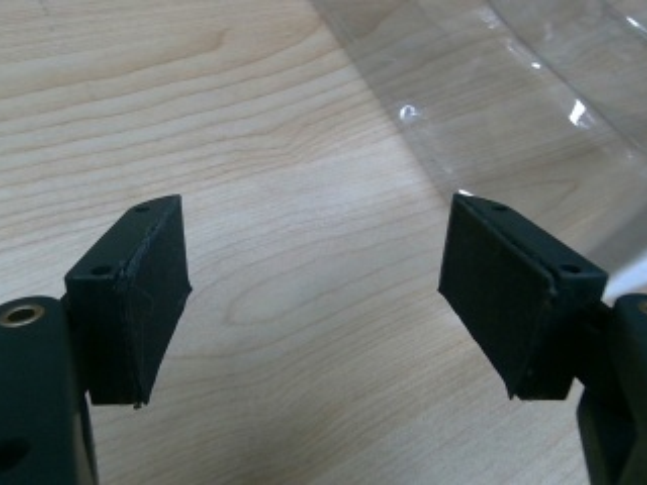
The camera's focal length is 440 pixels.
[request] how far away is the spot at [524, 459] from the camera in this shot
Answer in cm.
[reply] 12.1 cm, roughly.
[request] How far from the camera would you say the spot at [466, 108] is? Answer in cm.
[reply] I'd say 20.2 cm.
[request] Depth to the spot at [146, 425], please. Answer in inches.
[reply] That's 4.1 in.
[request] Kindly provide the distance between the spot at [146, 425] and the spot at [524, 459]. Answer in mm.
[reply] It comes to 100 mm.
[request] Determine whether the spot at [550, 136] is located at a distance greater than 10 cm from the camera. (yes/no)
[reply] yes
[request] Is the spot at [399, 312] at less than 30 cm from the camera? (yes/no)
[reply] yes
